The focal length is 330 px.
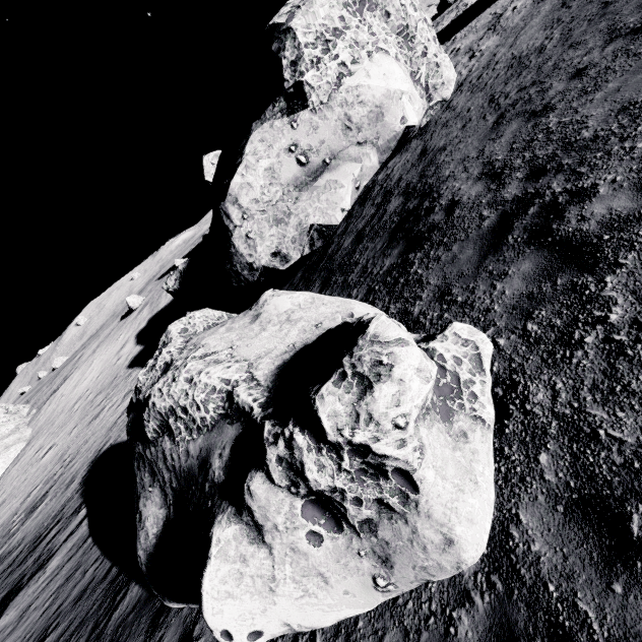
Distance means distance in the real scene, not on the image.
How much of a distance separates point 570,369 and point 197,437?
4.04 m

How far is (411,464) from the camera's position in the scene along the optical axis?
2225 millimetres

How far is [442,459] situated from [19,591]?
18871 mm

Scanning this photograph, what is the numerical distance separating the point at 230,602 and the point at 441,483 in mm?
2101

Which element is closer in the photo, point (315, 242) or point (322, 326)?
point (322, 326)

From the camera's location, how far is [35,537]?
16755mm

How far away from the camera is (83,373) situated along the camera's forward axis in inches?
1498

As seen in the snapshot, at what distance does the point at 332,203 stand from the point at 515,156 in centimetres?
765

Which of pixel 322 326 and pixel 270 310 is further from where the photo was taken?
pixel 270 310

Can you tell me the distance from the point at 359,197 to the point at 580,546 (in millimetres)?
16137

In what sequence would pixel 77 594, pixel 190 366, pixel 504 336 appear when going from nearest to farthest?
pixel 504 336 → pixel 190 366 → pixel 77 594

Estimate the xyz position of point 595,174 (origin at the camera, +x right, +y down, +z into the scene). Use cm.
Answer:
(395, -211, 467)

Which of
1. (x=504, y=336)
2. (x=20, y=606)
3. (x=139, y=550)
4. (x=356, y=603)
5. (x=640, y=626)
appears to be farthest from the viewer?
(x=20, y=606)

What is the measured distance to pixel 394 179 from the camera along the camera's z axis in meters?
13.5

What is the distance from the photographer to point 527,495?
259 cm

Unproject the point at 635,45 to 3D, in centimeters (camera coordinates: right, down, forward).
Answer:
(622, -546, 643)

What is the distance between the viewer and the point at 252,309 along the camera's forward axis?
592 cm

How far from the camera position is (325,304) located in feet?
16.5

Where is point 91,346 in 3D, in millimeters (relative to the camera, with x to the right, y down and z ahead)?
(-33065, 3720, 46818)

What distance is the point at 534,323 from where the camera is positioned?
146 inches

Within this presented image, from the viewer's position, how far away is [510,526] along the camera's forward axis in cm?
253

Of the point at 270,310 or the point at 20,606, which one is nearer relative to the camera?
the point at 270,310

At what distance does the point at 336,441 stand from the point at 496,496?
1596 millimetres
